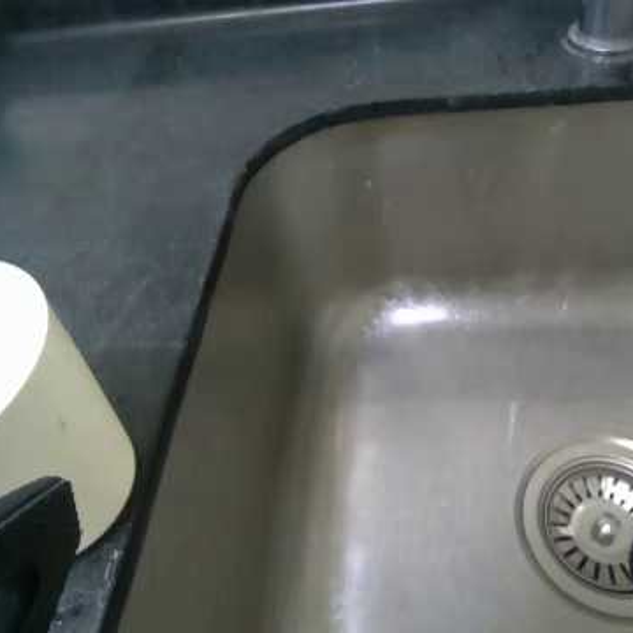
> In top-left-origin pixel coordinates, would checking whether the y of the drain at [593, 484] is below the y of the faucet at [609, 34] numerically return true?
No.
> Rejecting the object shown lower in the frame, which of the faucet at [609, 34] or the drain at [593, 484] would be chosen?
The faucet.
